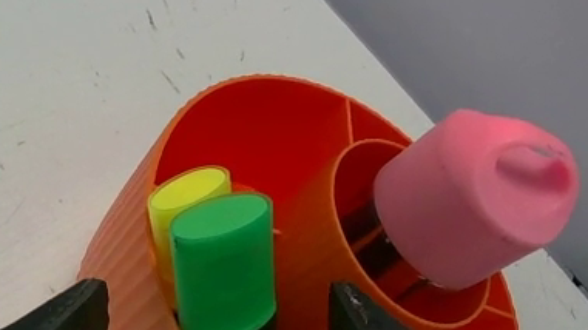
gripper advance to level with the yellow-capped marker at (209, 181) (centimeters) ... 2.7
fingertips → the green pen at (223, 235) (centimeters) ... 2.3
the yellow-capped marker at (209, 181) lateral position vs fingertips (centimeters) ... 0.2 left
